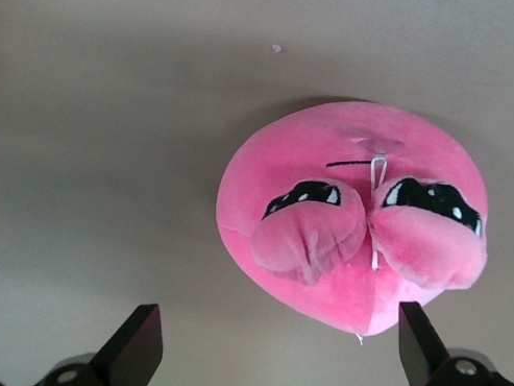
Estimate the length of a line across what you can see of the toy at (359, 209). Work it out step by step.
Actual size ≈ 17.4 cm
Edges: (243, 270), (467, 155)
Apparent size = √((467 − 243)² + (270 − 155)²) = 252 px
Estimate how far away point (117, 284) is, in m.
0.416
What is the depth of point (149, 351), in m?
0.139
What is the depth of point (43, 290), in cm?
42.8
